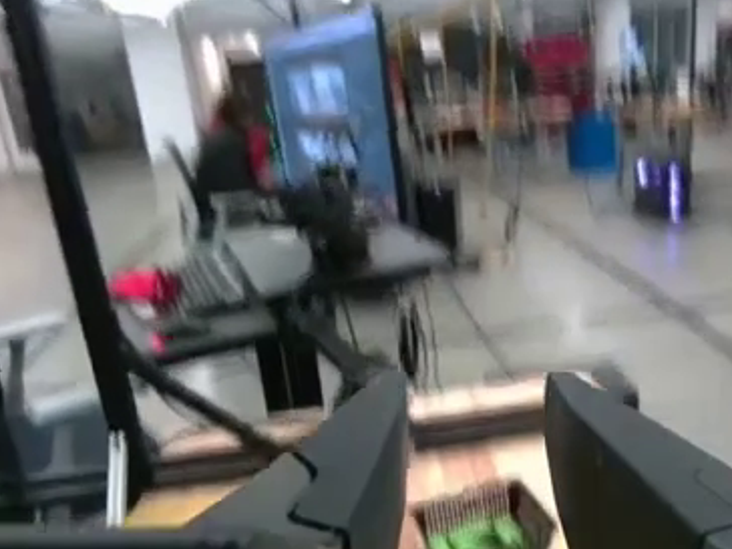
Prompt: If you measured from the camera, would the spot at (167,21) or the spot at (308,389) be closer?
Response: The spot at (308,389) is closer.

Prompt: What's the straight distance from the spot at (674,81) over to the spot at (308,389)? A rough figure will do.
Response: They're about 508cm apart.

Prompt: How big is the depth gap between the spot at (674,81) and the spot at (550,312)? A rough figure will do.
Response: About 154cm further away.

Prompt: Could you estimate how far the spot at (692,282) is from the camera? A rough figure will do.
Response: That's 398cm.

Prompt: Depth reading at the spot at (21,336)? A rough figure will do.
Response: The spot at (21,336) sits about 190cm away.

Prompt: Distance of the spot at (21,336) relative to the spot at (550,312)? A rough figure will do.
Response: 280cm or so.

